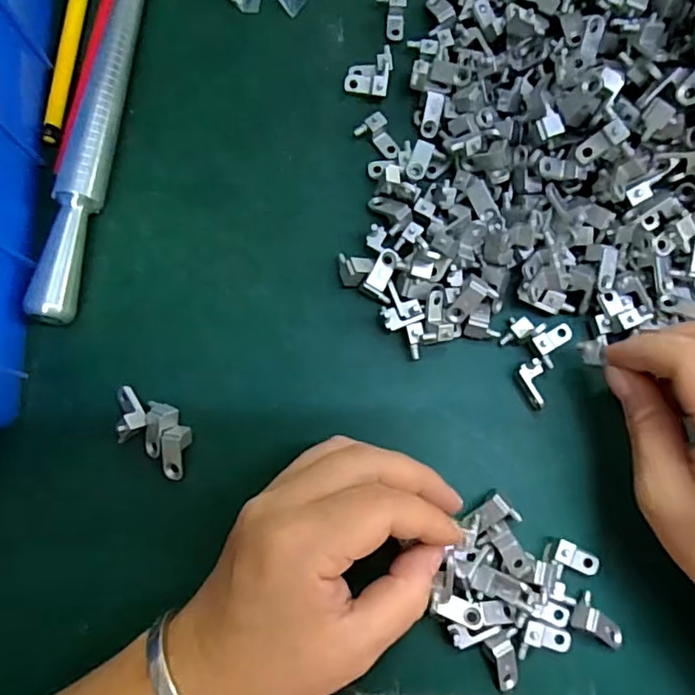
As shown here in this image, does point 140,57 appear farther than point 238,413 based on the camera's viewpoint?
Yes

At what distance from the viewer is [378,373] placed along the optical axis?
0.916ft

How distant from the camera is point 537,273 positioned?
278 millimetres

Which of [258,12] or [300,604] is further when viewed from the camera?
[258,12]

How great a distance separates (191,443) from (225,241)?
0.102 metres

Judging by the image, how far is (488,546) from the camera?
261mm

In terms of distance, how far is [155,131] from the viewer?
302 millimetres

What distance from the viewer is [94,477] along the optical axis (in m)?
0.266

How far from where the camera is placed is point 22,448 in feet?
0.893

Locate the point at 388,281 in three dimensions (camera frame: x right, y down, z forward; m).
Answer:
(0.020, -0.032, 0.281)

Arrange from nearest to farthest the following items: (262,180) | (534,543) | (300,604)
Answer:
(300,604) < (534,543) < (262,180)

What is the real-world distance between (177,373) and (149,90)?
0.506 ft

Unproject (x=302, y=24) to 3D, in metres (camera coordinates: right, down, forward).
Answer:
(-0.025, -0.180, 0.319)

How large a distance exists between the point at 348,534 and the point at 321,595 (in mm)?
22

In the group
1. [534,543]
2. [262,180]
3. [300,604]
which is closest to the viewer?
[300,604]

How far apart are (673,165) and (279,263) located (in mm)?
193

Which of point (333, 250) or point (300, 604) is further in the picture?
point (333, 250)

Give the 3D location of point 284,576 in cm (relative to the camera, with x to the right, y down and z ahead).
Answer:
(-2.1, 7.6, 19.0)

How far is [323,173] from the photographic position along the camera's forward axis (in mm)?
300

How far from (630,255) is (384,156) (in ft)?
0.438

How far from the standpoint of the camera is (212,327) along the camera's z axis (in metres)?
0.282

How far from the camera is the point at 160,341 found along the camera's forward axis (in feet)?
0.921

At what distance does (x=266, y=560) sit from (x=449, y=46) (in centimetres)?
27.4
